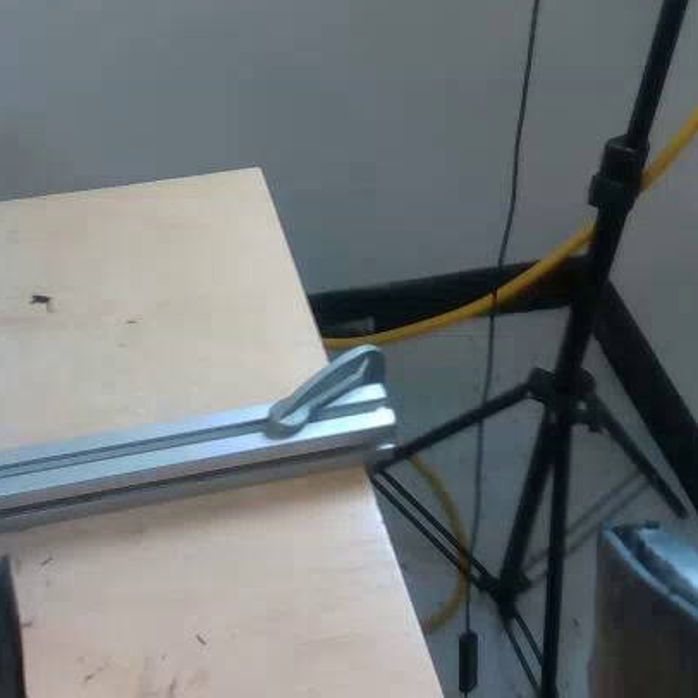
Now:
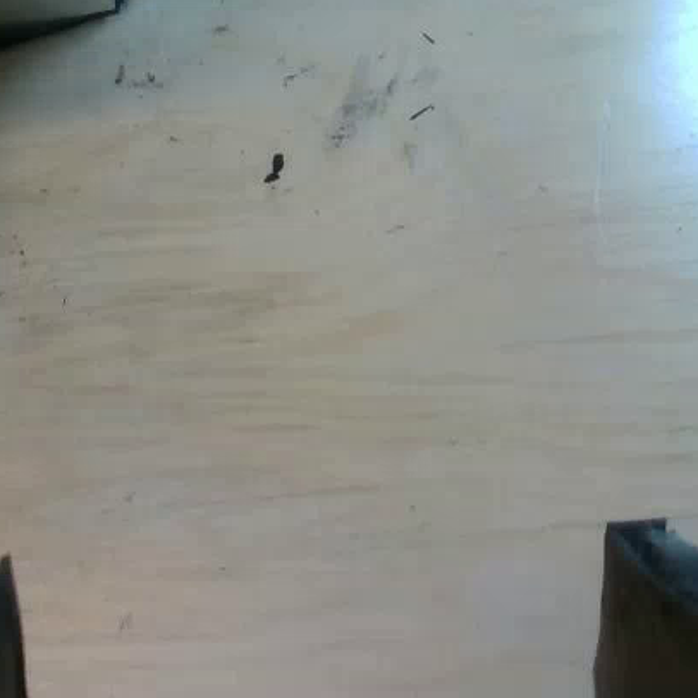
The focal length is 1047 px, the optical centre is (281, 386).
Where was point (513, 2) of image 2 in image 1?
[264, 606]
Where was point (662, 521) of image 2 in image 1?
out of view
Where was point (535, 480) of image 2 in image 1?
out of view
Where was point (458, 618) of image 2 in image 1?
out of view
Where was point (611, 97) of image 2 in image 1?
out of view
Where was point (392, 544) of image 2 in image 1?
out of view
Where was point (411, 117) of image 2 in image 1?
out of view
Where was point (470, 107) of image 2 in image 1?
out of view
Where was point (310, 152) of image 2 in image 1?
out of view
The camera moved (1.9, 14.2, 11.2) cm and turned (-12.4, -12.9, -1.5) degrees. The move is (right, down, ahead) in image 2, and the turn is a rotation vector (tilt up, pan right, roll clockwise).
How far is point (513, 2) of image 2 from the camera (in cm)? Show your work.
In image 1: (264, 606)
Lens distortion: small
With the camera's turn undone = (264, 606) rotated by (12.4, 12.9, 1.5) degrees = (499, 380)
Shift in y = 380 − 2 = 378 px
Pixels from centre = 380 − 386 = -6 px
Depth = (focal length × move down − pixels from centre × move ahead) ÷ shift = (1047 × 14.2 − (-6) × 11.2) ÷ 378 = (14867.4 − (-67.2)) ÷ 378 = 14934.6 ÷ 378 = 39.5 cm
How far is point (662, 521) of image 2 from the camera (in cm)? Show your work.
In image 1: out of view, so can't triangulate
Estimated depth ≈ 28.6 cm
